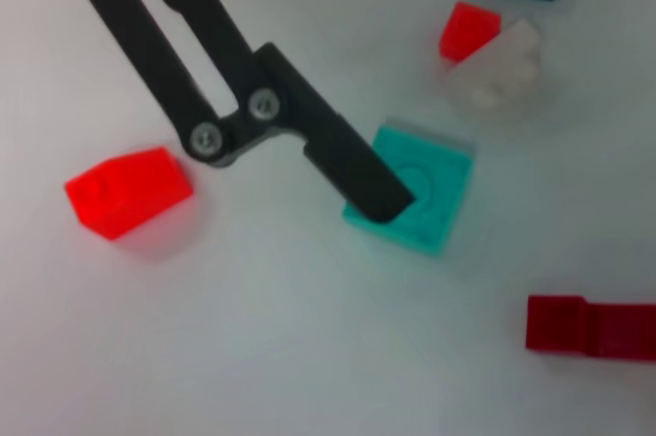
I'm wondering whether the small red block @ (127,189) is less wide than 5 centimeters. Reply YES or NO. YES
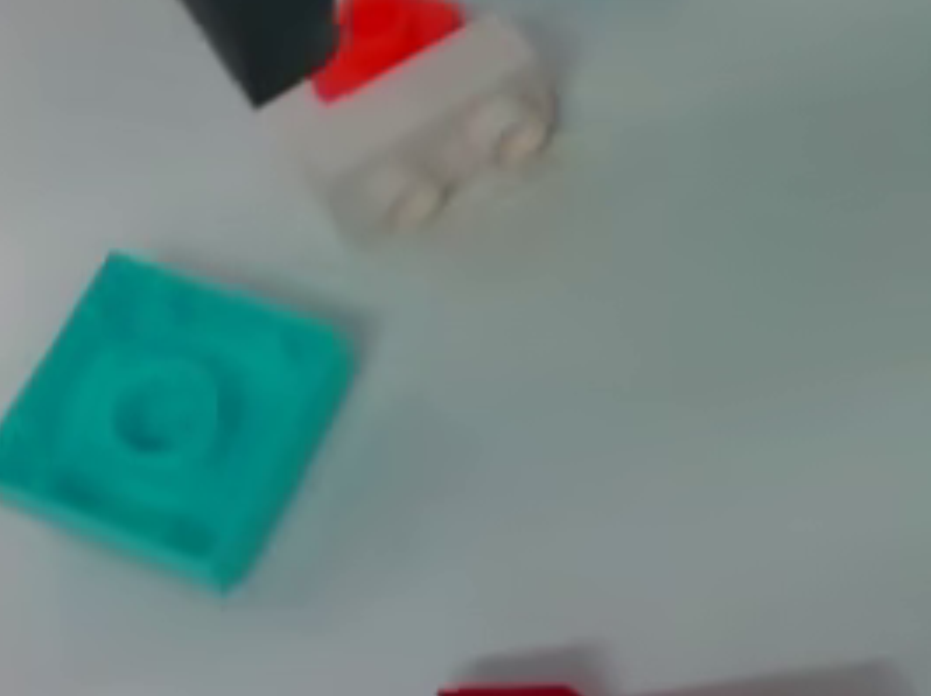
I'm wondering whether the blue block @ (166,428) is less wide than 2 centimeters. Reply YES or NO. NO
